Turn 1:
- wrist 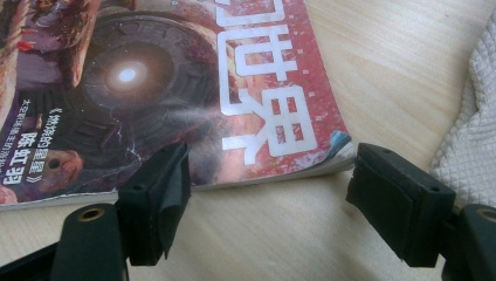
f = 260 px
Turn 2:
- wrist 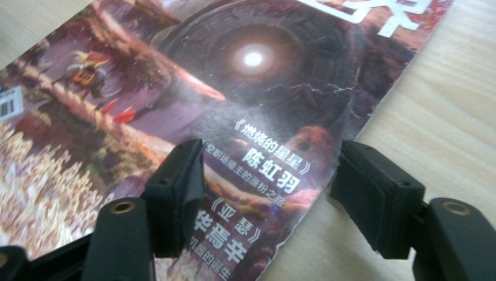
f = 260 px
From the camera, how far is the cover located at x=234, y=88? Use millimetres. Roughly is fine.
Around 123mm.
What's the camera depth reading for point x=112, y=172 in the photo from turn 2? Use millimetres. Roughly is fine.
Around 112mm.
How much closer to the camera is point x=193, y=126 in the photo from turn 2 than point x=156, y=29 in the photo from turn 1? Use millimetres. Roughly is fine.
30mm.
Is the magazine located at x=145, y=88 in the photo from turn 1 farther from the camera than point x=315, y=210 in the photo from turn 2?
Yes.
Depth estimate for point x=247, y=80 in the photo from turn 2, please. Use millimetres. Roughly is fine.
Around 124mm.
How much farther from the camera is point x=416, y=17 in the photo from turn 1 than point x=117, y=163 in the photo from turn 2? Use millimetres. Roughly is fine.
43mm.
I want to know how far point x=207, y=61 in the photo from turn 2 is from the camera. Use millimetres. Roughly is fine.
Around 131mm.
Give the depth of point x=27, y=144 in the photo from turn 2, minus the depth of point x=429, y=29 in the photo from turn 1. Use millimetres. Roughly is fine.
-28mm.
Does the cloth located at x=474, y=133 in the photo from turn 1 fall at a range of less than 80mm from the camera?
No.
